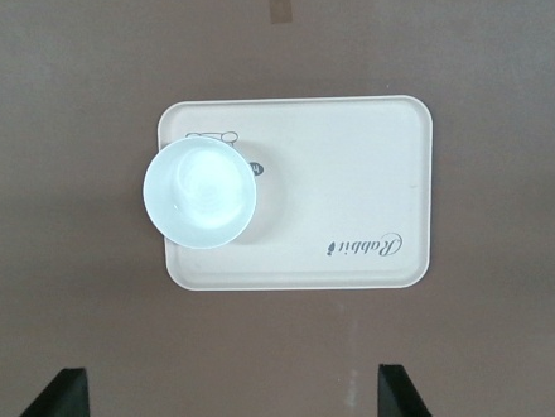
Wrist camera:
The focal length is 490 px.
Input: How far to go forward till I'm level with the white bowl at <201, 193>?
Output: 15.3 inches.
Input: Give the horizontal offset in the image from the fingertips to the cream tray at <363, 186>.
Output: 4.7 inches right.
Input: How far should the end effector advance along its axis to be level with the cream tray at <363, 186>?
Output: 15.6 inches.
